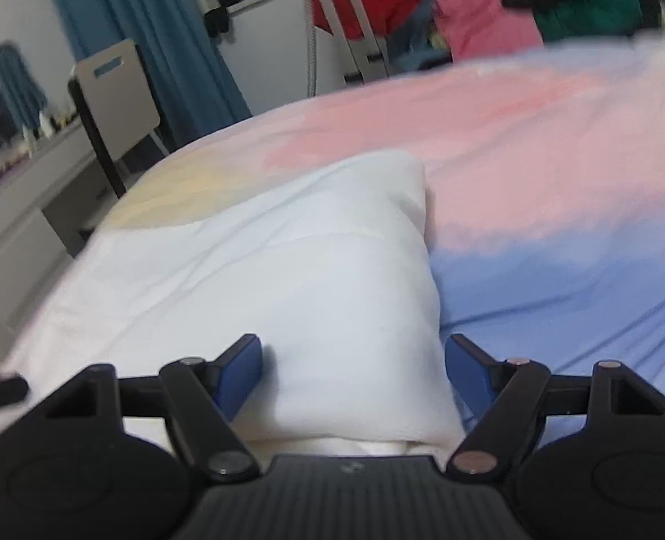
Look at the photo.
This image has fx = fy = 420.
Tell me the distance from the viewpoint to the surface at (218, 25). 152 cm, roughly.
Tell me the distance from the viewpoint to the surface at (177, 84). 158 cm, roughly.
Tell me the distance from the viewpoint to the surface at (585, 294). 21 cm, roughly.
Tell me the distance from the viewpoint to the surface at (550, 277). 23 cm, roughly.
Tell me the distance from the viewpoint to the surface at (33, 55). 151 cm, roughly.
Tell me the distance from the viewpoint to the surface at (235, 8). 149 cm, roughly.
